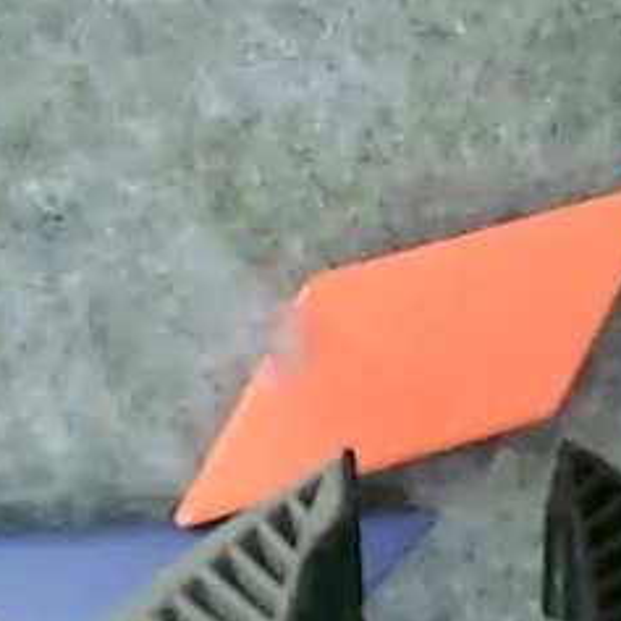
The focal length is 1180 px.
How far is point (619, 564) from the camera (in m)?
0.115
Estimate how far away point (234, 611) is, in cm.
10.3
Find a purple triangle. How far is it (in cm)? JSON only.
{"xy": [43, 588], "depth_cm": 14.8}
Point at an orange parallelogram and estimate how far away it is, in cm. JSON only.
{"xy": [449, 341], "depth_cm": 15.0}
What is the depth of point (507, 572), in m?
0.161
